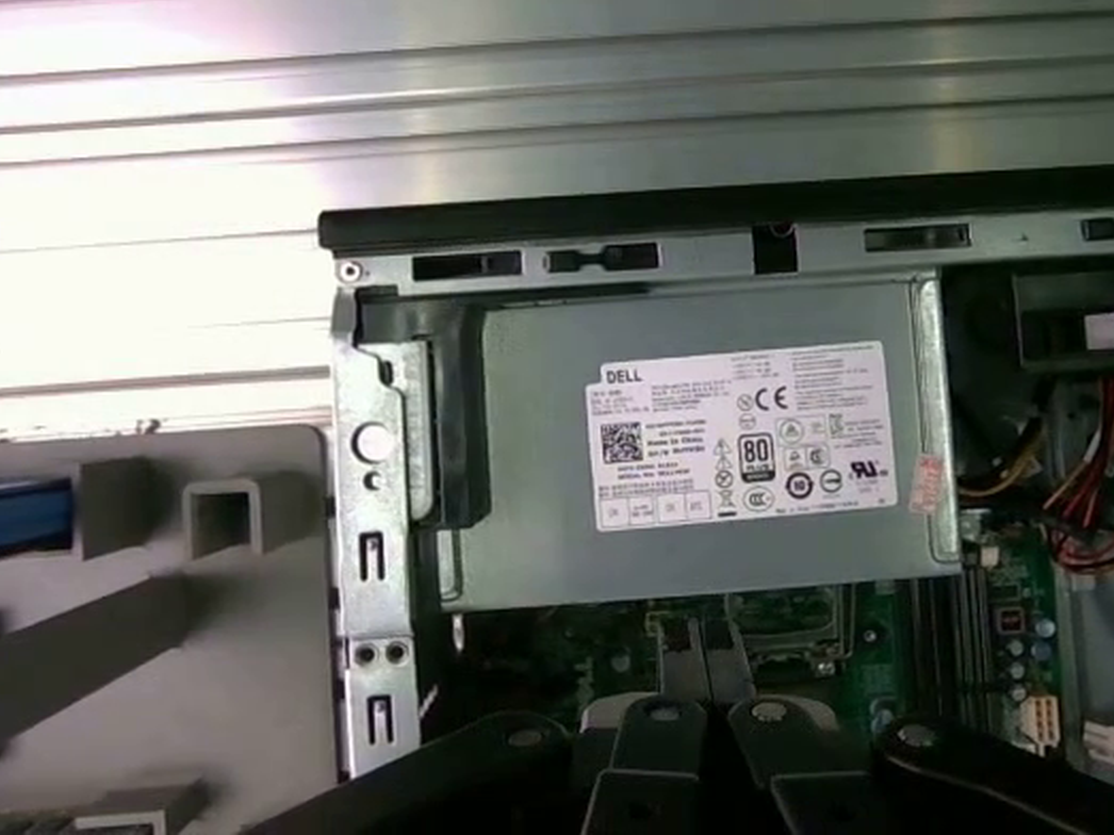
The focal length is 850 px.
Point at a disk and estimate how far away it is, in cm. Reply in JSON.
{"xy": [3, 514], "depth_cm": 29.0}
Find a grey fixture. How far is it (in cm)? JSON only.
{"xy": [265, 708], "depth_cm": 35.7}
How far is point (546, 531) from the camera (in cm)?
21.3
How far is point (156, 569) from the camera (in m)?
0.359
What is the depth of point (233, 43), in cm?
38.0
